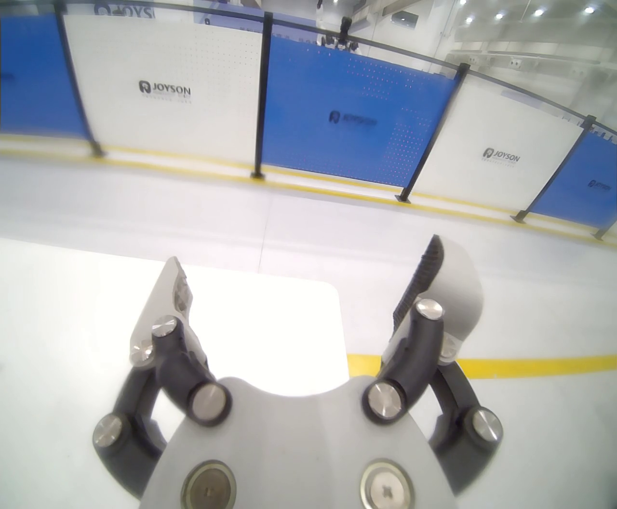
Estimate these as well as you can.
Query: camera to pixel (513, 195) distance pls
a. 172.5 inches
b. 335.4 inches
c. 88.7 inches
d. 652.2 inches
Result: c
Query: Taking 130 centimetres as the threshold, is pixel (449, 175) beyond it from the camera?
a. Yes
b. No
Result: a
